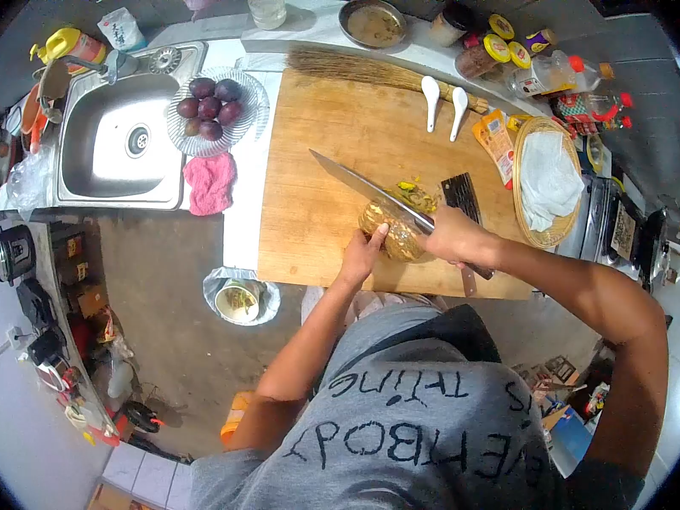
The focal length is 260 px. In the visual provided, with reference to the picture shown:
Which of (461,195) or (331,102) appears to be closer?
(331,102)

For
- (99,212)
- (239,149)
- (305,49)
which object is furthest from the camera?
(99,212)

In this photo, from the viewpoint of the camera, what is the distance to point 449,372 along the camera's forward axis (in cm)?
18.7

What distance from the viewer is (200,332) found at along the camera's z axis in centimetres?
138.9

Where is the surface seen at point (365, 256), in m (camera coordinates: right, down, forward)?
(0.040, 0.002, 0.401)

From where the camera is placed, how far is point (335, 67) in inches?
16.30

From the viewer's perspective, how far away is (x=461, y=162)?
515 millimetres

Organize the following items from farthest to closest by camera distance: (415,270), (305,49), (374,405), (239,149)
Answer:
(415,270) > (239,149) > (305,49) > (374,405)

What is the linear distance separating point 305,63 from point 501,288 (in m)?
0.719

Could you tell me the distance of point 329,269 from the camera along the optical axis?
543mm

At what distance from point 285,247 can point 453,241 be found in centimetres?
34.3

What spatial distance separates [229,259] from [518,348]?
231.4cm

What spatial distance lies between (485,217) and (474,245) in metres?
0.376

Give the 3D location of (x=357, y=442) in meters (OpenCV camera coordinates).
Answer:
(0.014, 0.139, 0.157)

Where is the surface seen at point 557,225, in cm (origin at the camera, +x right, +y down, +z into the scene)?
(59.4, -8.1, 52.6)

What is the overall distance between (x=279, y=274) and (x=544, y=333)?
92.56 inches

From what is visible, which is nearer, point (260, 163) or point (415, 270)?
point (260, 163)

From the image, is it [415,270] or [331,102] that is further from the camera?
[415,270]

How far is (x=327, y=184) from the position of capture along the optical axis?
49.7 cm

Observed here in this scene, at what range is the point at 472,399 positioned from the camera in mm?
159

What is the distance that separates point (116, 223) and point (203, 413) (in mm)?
1480

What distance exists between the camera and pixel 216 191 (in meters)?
0.491

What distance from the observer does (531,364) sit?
1.901 m
